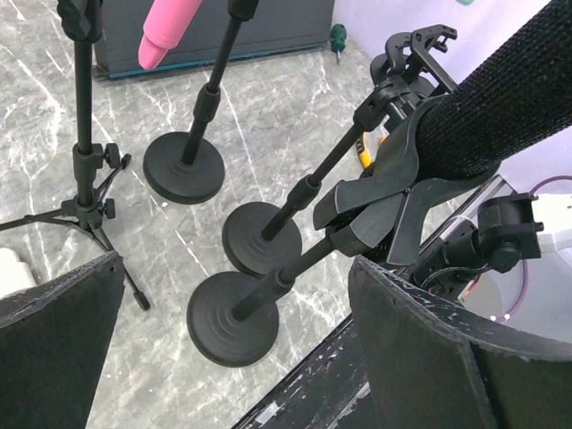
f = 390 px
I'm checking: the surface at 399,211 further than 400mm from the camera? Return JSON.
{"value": false}
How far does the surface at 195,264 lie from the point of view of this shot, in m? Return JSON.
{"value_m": 0.461}
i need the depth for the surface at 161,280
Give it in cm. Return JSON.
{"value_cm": 43.4}
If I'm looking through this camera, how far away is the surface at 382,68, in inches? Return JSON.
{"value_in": 12.9}
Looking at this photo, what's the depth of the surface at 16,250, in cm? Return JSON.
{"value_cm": 38.1}
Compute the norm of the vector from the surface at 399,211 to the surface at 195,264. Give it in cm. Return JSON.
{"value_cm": 32.7}
